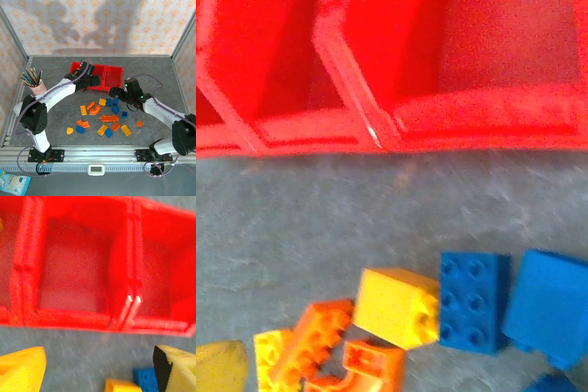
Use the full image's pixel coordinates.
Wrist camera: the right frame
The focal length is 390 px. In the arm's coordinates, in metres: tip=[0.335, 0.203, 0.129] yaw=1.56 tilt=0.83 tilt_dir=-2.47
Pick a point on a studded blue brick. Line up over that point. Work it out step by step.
Studded blue brick: pixel (474, 301)
Going straight down, the gripper lands at: (556, 325)
Error right in the image ≈ -0.044 m
Error up in the image ≈ 0.008 m
Image right, in the arm's axes = (cos(yaw), sin(yaw)) = (cos(1.56), sin(1.56)) = (0.011, 1.000)
Image up, in the arm's axes = (-sin(yaw), cos(yaw)) = (-1.000, 0.011)
Move = error right × image right + error up × image up = -0.044 × (0.011, 1.000) + 0.008 × (-1.000, 0.011) = (-0.008, -0.044) m
Goal = tip + move = (0.335, 0.203) + (-0.008, -0.044) = (0.327, 0.159) m
Distance to move = √((-0.008)² + (-0.044)²) = 0.045 m
Already lined up (within 0.02 m)? 0.045 ≥ 0.02, so no
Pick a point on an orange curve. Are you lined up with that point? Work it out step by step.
Orange curve: pixel (355, 381)
Going straight down, the gripper lands at: (556, 325)
Error right in the image ≈ -0.134 m
Error up in the image ≈ -0.043 m
Image right, in the arm's axes = (cos(yaw), sin(yaw)) = (cos(1.56), sin(1.56)) = (0.011, 1.000)
Image up, in the arm's axes = (-sin(yaw), cos(yaw)) = (-1.000, 0.011)
Move = error right × image right + error up × image up = -0.134 × (0.011, 1.000) + (-0.043) × (-1.000, 0.011) = (0.042, -0.134) m
Goal = tip + move = (0.335, 0.203) + (0.042, -0.134) = (0.377, 0.069) m
Distance to move = √(0.042² + (-0.134)²) = 0.140 m
Lined up (within 0.02 m)? 0.140 ≥ 0.02, so no
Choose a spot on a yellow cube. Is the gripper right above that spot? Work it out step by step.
Yellow cube: pixel (398, 309)
Going straight down, the gripper lands at: (556, 325)
Error right in the image ≈ -0.082 m
Error up in the image ≈ 0.003 m
Image right, in the arm's axes = (cos(yaw), sin(yaw)) = (cos(1.56), sin(1.56)) = (0.011, 1.000)
Image up, in the arm's axes = (-sin(yaw), cos(yaw)) = (-1.000, 0.011)
Move = error right × image right + error up × image up = -0.082 × (0.011, 1.000) + 0.003 × (-1.000, 0.011) = (-0.004, -0.082) m
Goal = tip + move = (0.335, 0.203) + (-0.004, -0.082) = (0.331, 0.121) m
Distance to move = √((-0.004)² + (-0.082)²) = 0.082 m
Lined up (within 0.02 m)? 0.082 ≥ 0.02, so no
